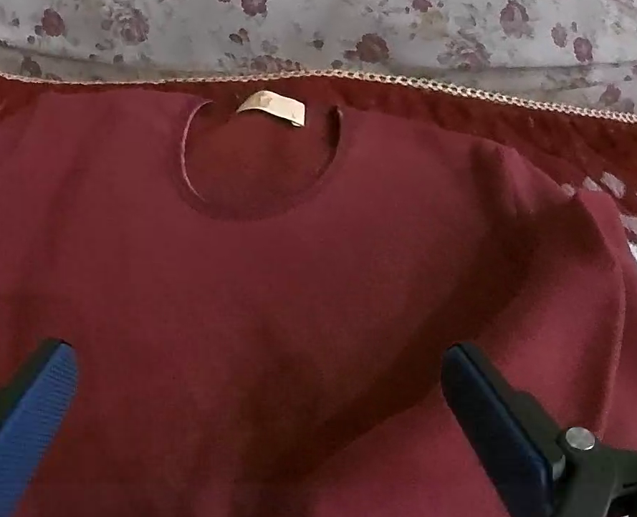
What's the depth of the point at (317, 305) in this frame in cm?
Around 19.0 cm.
Of the point at (43, 465) and the point at (582, 81), which sits deeper in the scene?
The point at (582, 81).
need distance the point at (582, 81) to the point at (257, 376)
[cm]
Around 33.7 cm.
Give the depth of the point at (257, 376) relative to the camera. [cm]
Around 16.8 cm.
Tell me the distance from the camera to the point at (574, 336). [cm]
Around 14.6 cm.
Quick one: depth of the point at (594, 235) in cm?
Around 16.3 cm.
Q: distance between the point at (317, 305) and the point at (43, 465) in cm?
Around 13.3 cm.
Estimate the camera's range to the point at (521, 344). [cm]
Around 14.3 cm.
